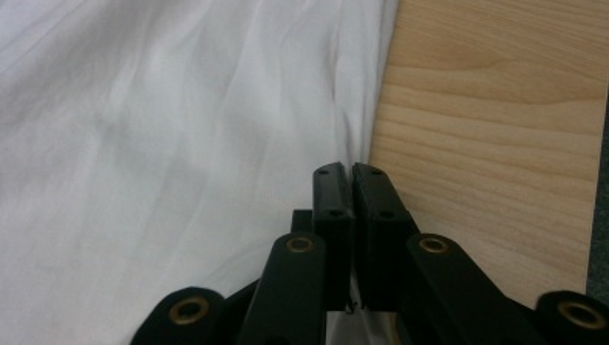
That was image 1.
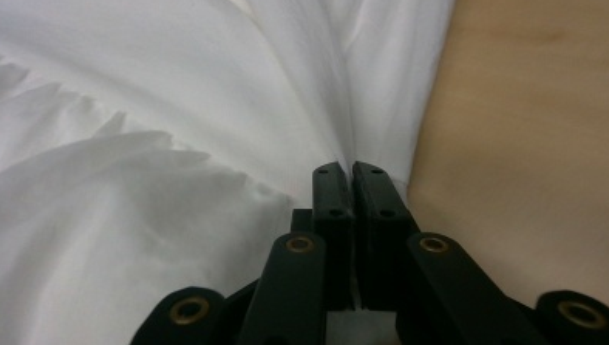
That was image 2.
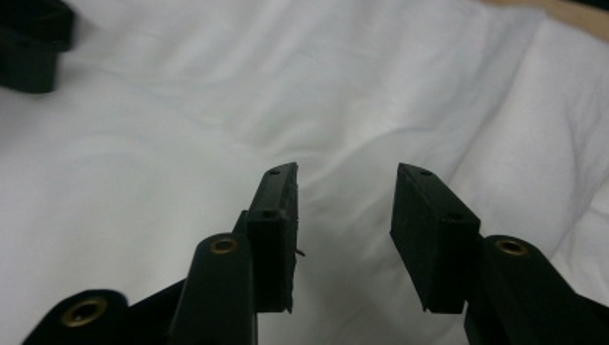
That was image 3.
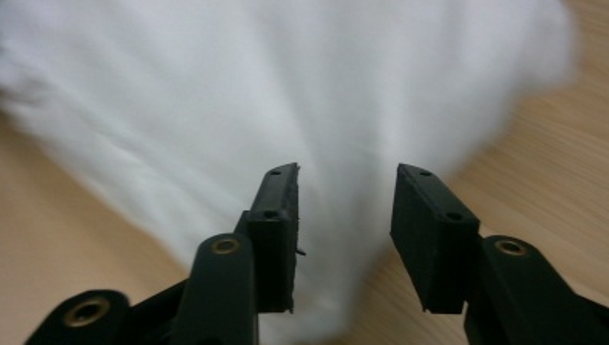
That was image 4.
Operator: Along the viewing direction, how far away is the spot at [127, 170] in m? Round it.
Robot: 0.20 meters or so.
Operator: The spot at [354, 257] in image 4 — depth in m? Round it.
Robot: 0.17 meters or so.
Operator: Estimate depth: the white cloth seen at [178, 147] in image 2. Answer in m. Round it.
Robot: Approximately 0.15 meters.
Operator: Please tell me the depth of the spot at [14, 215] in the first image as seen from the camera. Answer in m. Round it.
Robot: Its depth is about 0.14 meters.
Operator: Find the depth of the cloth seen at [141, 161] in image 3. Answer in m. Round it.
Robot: Estimated at 0.20 meters.
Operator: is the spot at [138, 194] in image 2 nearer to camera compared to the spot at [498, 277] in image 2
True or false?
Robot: False.
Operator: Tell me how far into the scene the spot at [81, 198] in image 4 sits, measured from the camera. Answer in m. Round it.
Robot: About 0.19 meters from the camera.
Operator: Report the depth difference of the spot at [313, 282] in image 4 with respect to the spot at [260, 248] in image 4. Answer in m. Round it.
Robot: The spot at [313, 282] in image 4 is 0.09 meters farther back.
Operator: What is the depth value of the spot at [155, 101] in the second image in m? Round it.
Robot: Maybe 0.17 meters.
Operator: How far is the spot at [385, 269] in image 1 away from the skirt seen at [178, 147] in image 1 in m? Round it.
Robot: Estimated: 0.11 meters.
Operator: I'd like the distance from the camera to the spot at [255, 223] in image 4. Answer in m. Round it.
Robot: The depth is 0.07 meters.
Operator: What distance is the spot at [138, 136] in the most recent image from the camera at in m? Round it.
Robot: About 0.21 meters.
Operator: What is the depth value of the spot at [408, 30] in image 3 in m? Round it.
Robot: 0.26 meters from the camera.
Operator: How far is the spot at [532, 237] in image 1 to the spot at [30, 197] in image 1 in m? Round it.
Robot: roughly 0.21 meters
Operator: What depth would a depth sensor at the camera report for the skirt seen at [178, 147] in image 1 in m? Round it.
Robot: Somewhere near 0.15 meters.
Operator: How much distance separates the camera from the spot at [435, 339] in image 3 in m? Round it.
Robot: Around 0.14 meters.
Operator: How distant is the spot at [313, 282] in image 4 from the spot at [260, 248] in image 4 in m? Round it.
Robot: Roughly 0.09 meters in a straight line.
